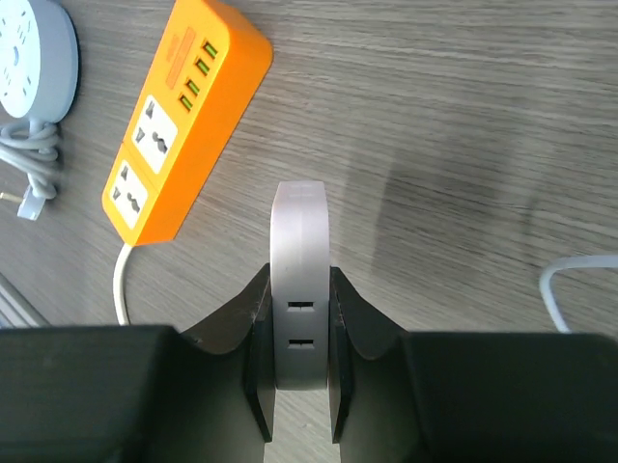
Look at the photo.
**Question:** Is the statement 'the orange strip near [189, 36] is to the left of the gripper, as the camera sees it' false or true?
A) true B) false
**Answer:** A) true

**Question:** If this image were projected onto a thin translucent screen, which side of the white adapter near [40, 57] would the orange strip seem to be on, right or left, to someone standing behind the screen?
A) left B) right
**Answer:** A) left

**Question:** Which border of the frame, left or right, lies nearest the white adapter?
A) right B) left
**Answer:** B) left

